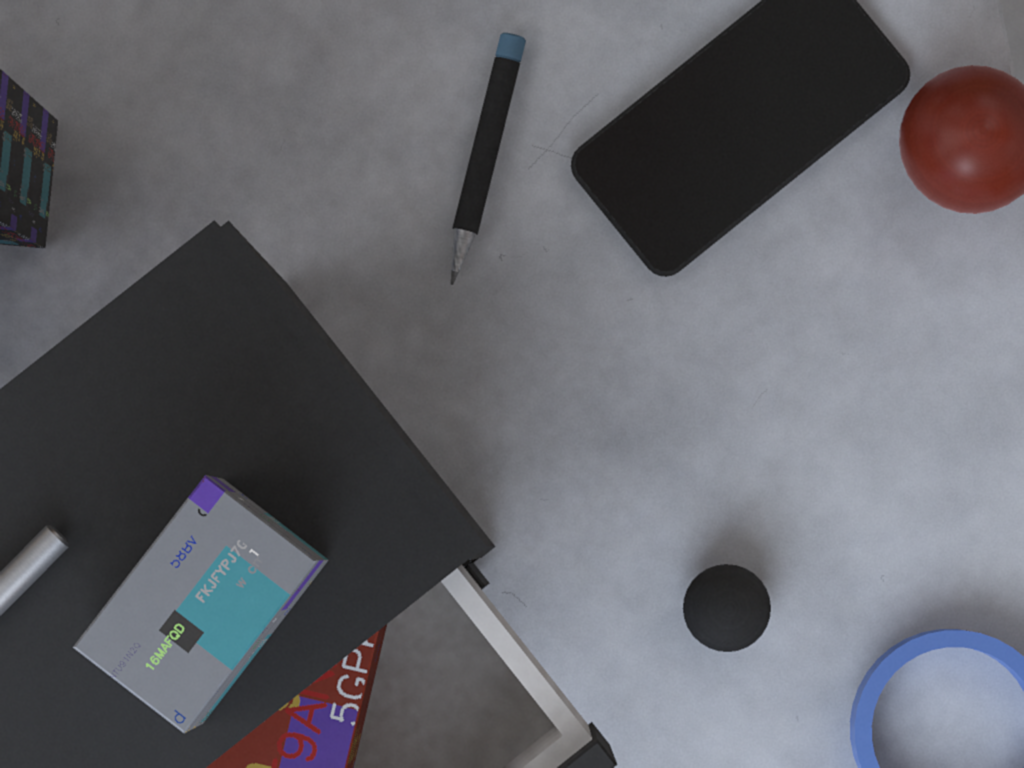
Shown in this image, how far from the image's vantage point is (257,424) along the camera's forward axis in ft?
4.13

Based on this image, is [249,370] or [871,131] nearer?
[249,370]

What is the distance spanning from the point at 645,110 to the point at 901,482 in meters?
0.21

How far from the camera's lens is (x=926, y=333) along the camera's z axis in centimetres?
155.4

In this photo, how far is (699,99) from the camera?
5.091ft

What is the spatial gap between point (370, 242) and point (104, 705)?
0.37 m

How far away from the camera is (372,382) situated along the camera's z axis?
155.5 centimetres

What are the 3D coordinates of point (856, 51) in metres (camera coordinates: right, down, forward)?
(0.158, -0.153, 1.552)

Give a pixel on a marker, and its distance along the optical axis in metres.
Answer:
(486, 146), 1.547 metres

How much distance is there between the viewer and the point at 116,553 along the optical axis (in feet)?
4.12

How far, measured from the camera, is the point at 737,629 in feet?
4.96

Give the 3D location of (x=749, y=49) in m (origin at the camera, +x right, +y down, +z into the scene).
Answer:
(0.109, -0.154, 1.553)

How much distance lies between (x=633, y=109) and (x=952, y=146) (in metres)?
0.15

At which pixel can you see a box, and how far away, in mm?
(200, 603), 1187 mm

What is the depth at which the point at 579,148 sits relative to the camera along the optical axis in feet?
5.09

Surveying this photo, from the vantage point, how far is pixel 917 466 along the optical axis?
1551 millimetres

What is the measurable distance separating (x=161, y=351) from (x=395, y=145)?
1.064 ft

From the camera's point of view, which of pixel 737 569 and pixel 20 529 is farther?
pixel 737 569

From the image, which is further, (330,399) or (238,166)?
(238,166)
